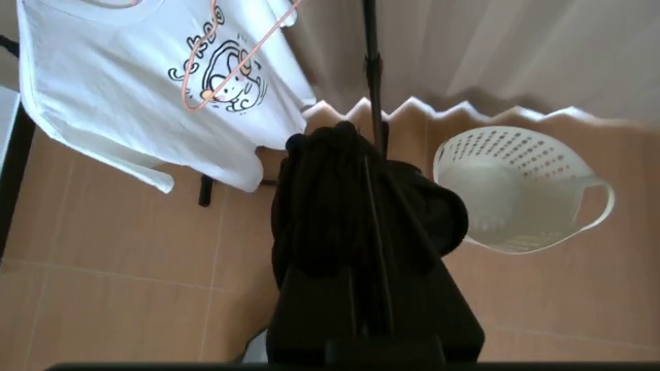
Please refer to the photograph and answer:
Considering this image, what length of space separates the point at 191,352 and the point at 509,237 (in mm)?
1322

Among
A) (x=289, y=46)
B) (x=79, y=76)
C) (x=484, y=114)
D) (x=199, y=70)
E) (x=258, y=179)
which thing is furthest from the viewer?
(x=484, y=114)

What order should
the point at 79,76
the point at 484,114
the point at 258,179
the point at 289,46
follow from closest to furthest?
the point at 79,76 → the point at 289,46 → the point at 258,179 → the point at 484,114

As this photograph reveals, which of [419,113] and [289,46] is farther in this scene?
[419,113]

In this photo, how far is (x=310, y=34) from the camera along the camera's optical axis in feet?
2.948

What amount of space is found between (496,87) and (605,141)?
561 millimetres

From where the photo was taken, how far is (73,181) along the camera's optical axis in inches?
64.50

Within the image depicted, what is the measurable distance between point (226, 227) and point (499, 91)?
119.5 cm

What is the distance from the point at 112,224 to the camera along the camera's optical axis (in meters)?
1.558

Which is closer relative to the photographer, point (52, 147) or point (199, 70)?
point (199, 70)

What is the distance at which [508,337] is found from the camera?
120.8cm

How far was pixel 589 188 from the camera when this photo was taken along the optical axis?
0.989 meters

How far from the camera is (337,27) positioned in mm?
909

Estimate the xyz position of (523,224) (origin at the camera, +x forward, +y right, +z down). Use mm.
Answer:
(1168, 680, 135)

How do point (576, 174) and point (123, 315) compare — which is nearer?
point (576, 174)

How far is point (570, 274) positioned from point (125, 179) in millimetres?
1926

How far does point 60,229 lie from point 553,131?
7.357 feet

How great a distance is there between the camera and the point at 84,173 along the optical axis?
1.640 meters

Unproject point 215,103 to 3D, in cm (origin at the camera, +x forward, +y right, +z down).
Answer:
(77.2, -26.1, -18.9)

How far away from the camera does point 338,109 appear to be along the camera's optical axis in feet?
4.609

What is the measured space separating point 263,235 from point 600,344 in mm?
1303

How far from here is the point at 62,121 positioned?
464 millimetres

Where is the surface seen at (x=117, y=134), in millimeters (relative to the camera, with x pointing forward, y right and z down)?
(534, -339, -82)
